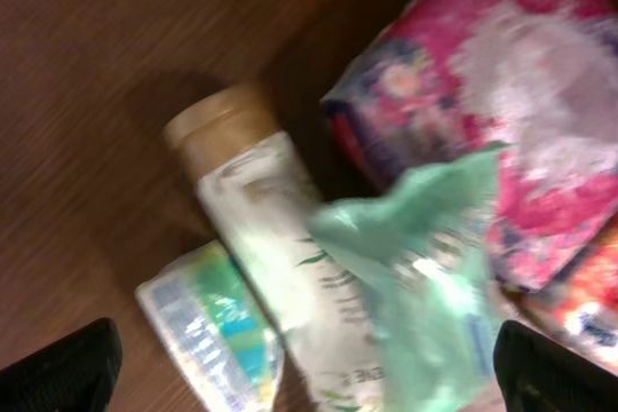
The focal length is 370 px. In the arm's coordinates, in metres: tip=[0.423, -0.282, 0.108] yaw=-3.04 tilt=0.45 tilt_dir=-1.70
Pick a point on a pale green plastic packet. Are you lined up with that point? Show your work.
Pale green plastic packet: pixel (402, 238)
Going straight down, the gripper lands at: (285, 283)
Gap right in the picture ≈ 0.038 m
Gap up in the picture ≈ 0.023 m
Picture right, in the arm's axes = (cos(yaw), sin(yaw)) = (cos(-3.04), sin(-3.04)) = (-0.995, -0.101)
Picture up, in the arm's axes = (-sin(yaw), cos(yaw)) = (0.101, -0.995)
Move = gap right * picture right + gap up * picture up = 0.038 * (-0.995, -0.101) + 0.023 * (0.101, -0.995) = (-0.035, -0.027) m
Target = tip + move = (0.423, -0.282) + (-0.035, -0.027) = (0.388, -0.309) m
Length of the move = sqrt((-0.035)^2 + (-0.027)^2) = 0.044 m
Lined up (within 0.02 m)? 0.044 >= 0.02, so no
